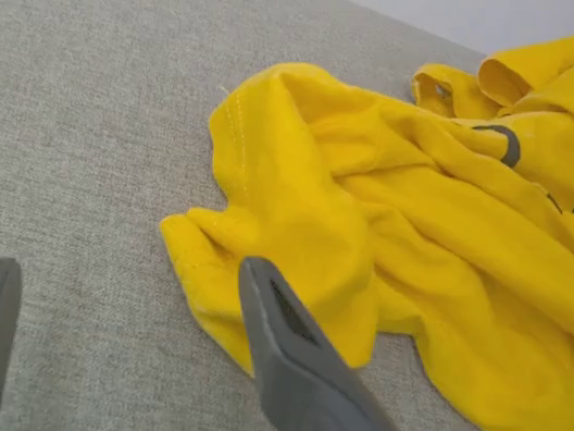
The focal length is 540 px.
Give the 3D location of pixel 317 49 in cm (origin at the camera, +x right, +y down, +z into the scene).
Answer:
(1.5, -8.8, 29.4)

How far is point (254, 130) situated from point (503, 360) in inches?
4.13

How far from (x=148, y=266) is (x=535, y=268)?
0.12 meters

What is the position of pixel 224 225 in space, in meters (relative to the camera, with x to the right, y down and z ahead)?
(-0.018, 0.003, 0.155)

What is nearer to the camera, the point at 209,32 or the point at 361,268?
the point at 361,268

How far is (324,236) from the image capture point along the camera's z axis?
0.467 ft

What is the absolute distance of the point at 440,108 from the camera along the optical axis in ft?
0.95

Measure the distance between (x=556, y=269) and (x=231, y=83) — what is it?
0.444 ft

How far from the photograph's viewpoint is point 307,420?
0.257 ft

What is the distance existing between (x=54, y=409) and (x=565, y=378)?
0.16 meters

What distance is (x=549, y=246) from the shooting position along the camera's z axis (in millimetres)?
203

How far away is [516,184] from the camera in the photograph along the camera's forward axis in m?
0.20

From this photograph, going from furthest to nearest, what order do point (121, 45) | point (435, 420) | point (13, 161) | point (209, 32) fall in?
1. point (209, 32)
2. point (121, 45)
3. point (435, 420)
4. point (13, 161)

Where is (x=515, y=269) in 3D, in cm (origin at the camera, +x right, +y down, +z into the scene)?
(6.8, 1.7, 18.7)

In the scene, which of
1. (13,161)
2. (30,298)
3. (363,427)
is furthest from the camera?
(13,161)

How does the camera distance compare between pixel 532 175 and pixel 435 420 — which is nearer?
pixel 435 420

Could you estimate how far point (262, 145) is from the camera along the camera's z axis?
0.16 m

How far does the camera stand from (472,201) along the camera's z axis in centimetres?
19.7

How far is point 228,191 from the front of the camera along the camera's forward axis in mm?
175

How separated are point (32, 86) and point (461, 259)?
0.16 m

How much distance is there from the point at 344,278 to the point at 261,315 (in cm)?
5.4

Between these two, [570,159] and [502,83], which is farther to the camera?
[502,83]

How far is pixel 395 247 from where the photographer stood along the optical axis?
183 mm
